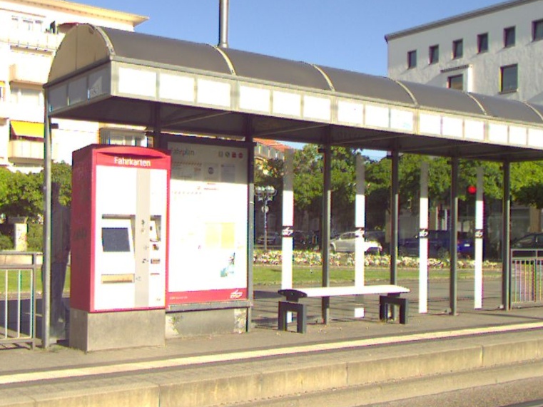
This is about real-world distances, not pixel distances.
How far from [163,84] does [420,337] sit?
3777mm

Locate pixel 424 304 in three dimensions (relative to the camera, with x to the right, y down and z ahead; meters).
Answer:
(2.36, 1.55, 11.89)

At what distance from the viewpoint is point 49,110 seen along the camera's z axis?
668 centimetres

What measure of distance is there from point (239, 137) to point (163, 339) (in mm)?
2463

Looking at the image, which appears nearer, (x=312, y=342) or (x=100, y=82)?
(x=100, y=82)

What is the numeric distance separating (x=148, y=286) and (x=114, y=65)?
2244 millimetres

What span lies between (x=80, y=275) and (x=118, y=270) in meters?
0.41

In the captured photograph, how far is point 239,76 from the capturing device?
667 centimetres

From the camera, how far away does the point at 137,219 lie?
6.85 meters

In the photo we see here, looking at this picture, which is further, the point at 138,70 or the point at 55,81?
the point at 55,81

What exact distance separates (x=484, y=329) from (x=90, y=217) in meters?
4.84

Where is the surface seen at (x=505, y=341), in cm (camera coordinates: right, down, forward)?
(244, 144, 816)

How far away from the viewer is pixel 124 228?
687 centimetres

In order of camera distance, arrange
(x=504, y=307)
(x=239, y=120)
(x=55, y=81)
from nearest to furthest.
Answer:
(x=55, y=81), (x=239, y=120), (x=504, y=307)

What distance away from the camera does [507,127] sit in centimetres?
959

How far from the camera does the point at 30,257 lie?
6675mm

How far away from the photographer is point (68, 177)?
6.74 metres

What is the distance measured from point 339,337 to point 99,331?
252 centimetres

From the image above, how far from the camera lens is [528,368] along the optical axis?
799 centimetres

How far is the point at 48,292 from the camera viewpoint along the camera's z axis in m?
7.64

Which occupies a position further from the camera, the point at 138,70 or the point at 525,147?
the point at 525,147

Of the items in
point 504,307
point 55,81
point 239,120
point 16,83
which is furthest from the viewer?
point 16,83

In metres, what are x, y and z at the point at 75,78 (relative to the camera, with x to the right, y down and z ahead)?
(-1.75, -1.09, 6.11)
